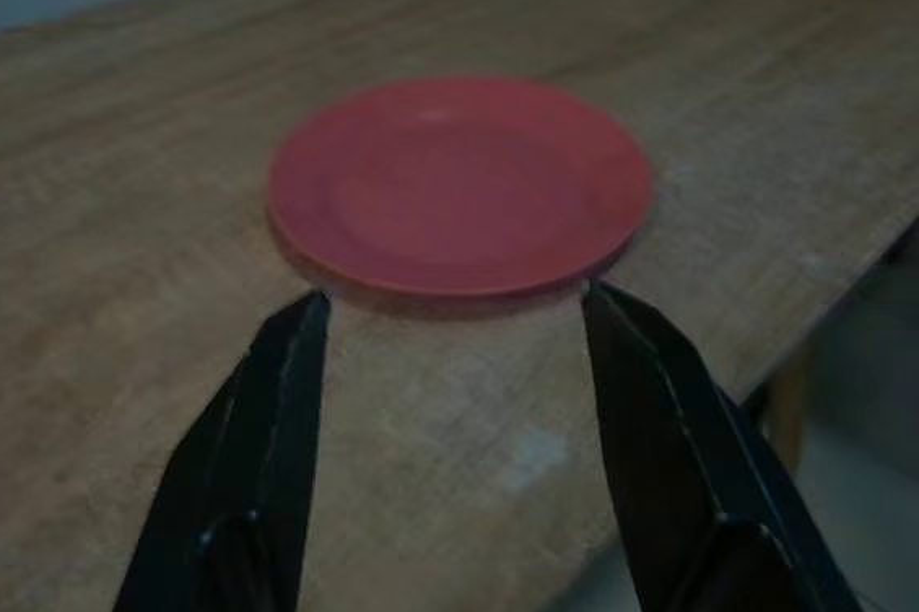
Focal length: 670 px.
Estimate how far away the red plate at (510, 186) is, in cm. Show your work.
Actual span ~ 18.8 cm
Edge pixels: (270, 186), (649, 186)
Span in the image = 649 - 270 = 379 px
Distance from the camera = focal length * actual span / span in the image = 670 * 18.8 / 379 = 33.2 cm
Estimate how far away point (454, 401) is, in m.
0.243
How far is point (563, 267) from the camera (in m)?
0.285
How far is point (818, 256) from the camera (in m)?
0.287
